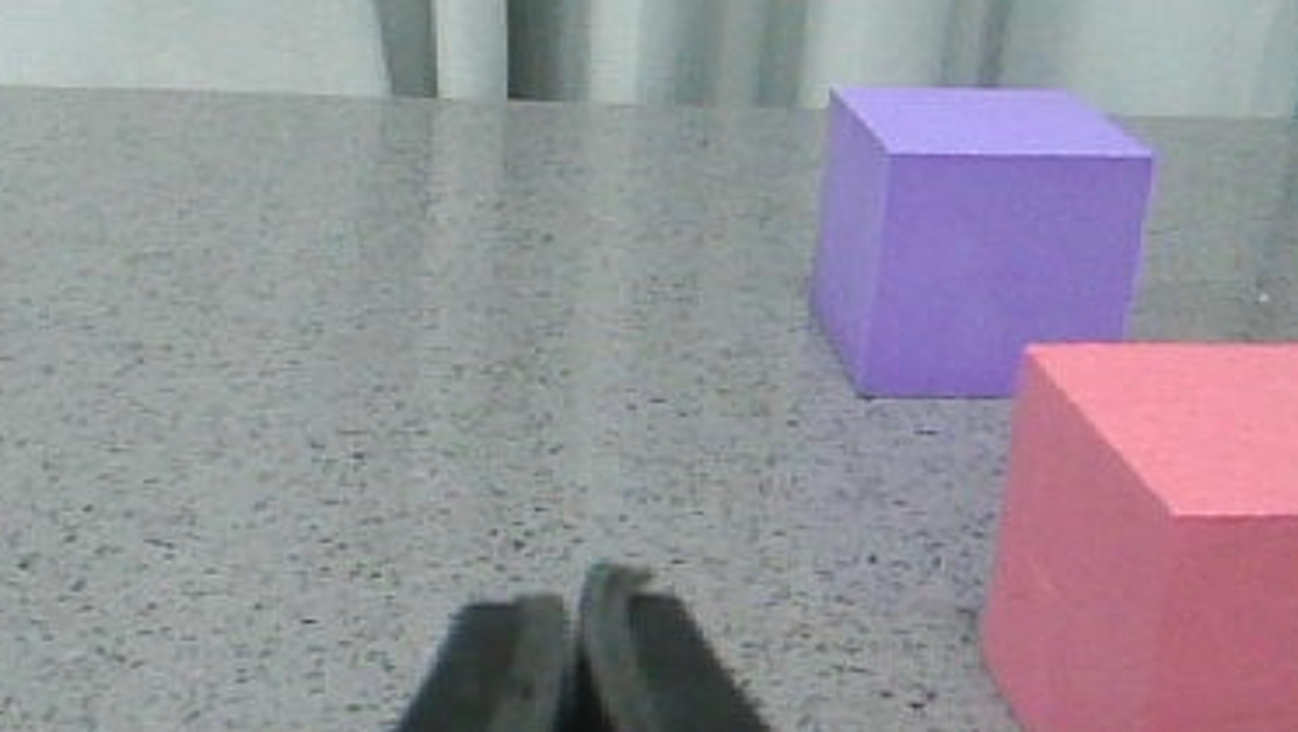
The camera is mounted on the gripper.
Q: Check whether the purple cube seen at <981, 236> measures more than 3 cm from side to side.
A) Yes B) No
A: A
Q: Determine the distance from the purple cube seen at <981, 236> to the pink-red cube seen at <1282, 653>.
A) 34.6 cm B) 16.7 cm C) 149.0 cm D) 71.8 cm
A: B
